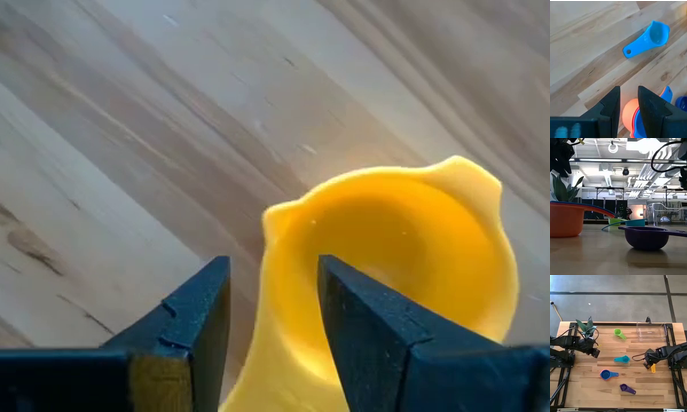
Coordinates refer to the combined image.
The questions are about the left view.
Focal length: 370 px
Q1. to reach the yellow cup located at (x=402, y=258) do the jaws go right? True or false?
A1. true

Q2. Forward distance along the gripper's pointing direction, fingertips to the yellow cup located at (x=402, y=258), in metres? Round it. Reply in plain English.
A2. Measured along the approach axis, the fingertips are short of the yellow cup located at (x=402, y=258) by 0.03 m.

